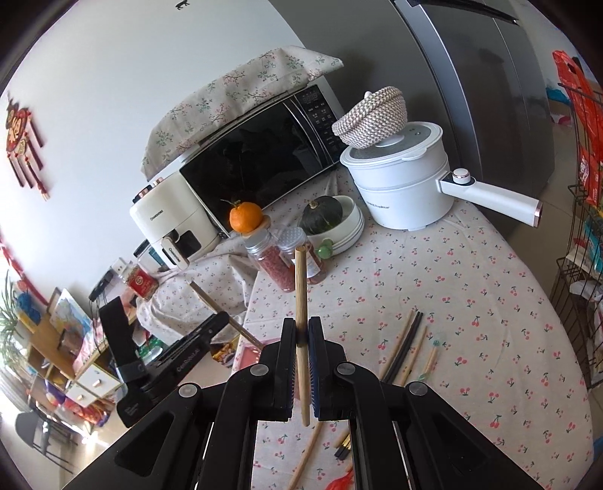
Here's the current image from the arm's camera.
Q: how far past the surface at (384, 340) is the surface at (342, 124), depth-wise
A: about 2.2 in
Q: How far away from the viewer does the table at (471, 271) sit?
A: about 12.6 in
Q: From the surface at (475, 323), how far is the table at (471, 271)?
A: about 3.9 in
